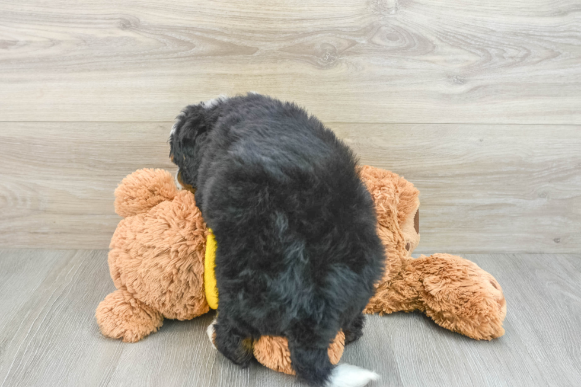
Q: In the actual world, pixel (x=379, y=4) is how far from the brown teddy bear at (x=182, y=249) in meters? Tell me briefly.
A: Straight line: 0.481 metres.
Q: Which one is deeper in the image, the brown teddy bear or pixel (x=379, y=4)? Answer in a sentence.
A: That would be pixel (x=379, y=4).
Q: Quick check: how far is pixel (x=516, y=324) from pixel (x=148, y=272) in meters? Tell me briefly.
A: Looks like 0.519 metres.
